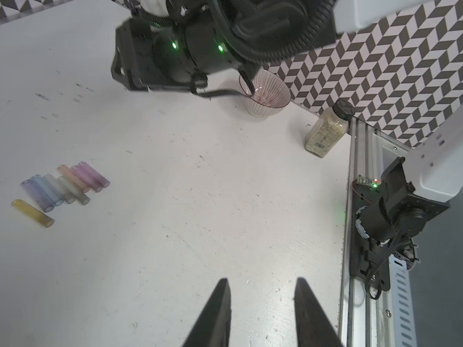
width check, the spice jar vs 1.5 in: is it wider
[a] No
[b] Yes
b
What is the distance between the camera and the spice jar?
[a] 49.7 in
[b] 29.9 in
[c] 17.9 in
c
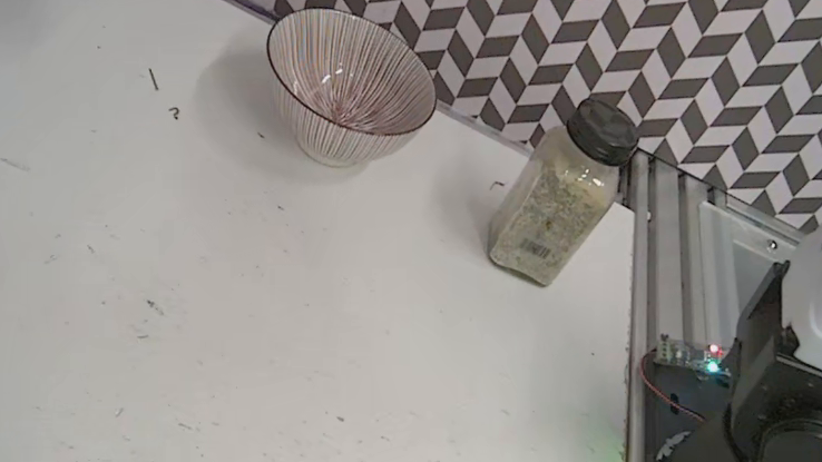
What is the distance between the camera and the spice jar?
[a] 18.5 in
[b] 30.4 in
a
